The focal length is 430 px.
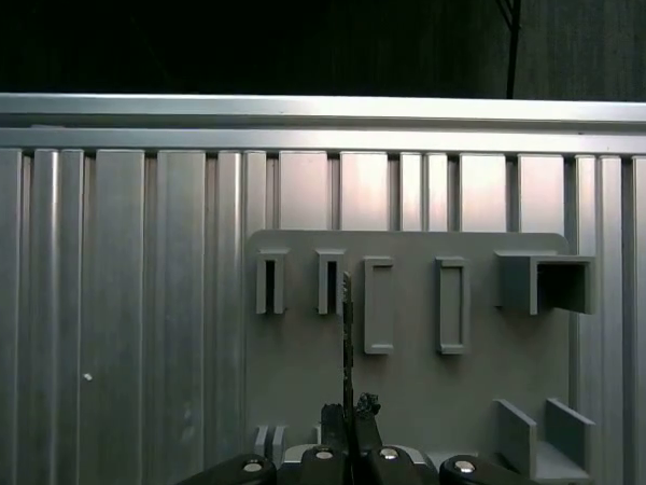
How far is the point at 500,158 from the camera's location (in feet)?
0.939

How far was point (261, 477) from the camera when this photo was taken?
0.319ft

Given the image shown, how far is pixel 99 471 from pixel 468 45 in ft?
4.006

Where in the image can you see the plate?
[406, 392]

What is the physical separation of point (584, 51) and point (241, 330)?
1.310m

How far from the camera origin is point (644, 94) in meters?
1.176

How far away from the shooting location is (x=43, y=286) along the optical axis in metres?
0.271

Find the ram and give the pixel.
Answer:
[347,323]

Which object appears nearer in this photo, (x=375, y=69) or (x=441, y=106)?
(x=441, y=106)

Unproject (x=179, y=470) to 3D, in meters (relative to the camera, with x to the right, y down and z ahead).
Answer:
(-0.093, 0.148, 0.274)

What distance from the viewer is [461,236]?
10.90 inches

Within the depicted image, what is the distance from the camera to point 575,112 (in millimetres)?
287

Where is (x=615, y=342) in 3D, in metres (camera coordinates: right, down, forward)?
(0.197, 0.067, 0.287)

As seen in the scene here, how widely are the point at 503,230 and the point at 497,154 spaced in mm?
51

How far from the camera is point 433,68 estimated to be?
113.1cm

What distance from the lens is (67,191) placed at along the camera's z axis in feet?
0.902

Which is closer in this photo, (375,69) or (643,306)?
(643,306)

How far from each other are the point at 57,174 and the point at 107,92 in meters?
0.987
